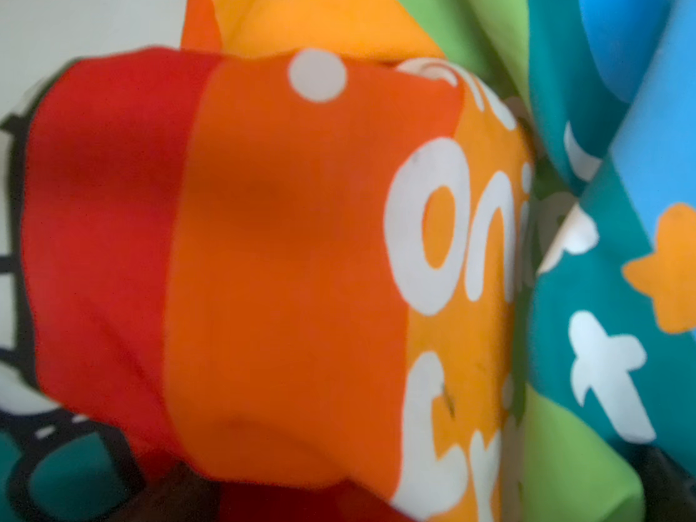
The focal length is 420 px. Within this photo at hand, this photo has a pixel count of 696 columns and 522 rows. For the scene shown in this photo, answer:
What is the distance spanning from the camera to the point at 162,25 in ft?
0.770

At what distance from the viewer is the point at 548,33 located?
3.59 inches

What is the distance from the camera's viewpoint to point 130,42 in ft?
0.752

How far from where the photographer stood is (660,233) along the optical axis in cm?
7.0

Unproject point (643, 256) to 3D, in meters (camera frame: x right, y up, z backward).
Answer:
(0.056, 0.001, -0.071)

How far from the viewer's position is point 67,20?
9.39 inches

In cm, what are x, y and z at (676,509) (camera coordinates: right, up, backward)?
(6.1, -4.3, -7.0)

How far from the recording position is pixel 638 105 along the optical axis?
0.073 metres

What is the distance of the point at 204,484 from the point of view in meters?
0.096

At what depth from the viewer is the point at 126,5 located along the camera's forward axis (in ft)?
0.798

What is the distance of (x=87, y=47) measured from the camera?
228mm
